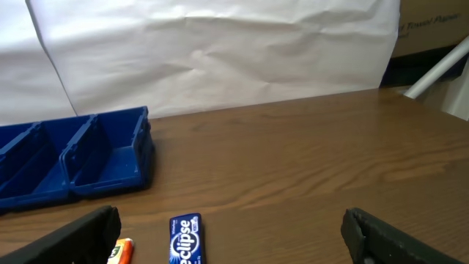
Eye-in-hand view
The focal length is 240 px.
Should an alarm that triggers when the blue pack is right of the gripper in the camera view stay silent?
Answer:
Yes.
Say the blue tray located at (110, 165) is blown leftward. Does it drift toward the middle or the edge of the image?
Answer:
The edge.
